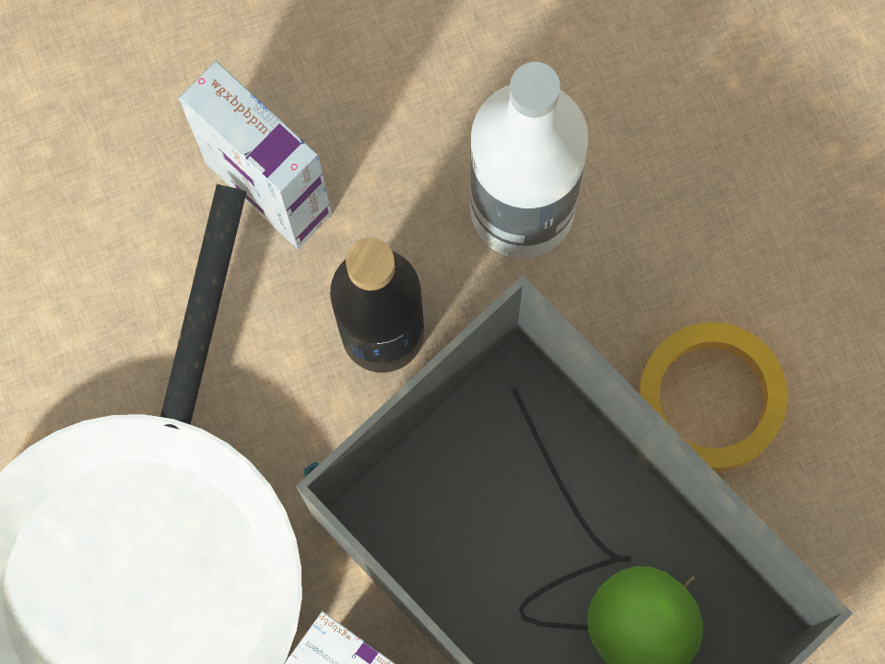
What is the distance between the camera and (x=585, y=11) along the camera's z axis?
1.72 metres

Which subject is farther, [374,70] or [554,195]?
[374,70]

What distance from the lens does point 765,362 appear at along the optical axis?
1.64 meters

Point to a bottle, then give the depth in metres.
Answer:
(526, 163), 1.475 metres

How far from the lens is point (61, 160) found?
1.70 m

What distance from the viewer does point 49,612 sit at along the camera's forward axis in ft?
5.36

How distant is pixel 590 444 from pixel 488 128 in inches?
11.06

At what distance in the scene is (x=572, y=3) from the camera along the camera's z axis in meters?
1.72

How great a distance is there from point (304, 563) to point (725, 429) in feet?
1.03

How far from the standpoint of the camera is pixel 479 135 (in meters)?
1.50

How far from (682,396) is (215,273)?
343 mm

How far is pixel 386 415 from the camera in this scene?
1503 millimetres

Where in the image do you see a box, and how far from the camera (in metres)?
(257, 154), 1.526 metres

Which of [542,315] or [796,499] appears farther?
[796,499]

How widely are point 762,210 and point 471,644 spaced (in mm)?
377

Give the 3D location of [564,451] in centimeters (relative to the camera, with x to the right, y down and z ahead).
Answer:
(8.7, 8.5, 165.4)

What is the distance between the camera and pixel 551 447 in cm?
165.5

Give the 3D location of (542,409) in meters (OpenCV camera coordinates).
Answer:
(0.071, 0.055, 1.660)
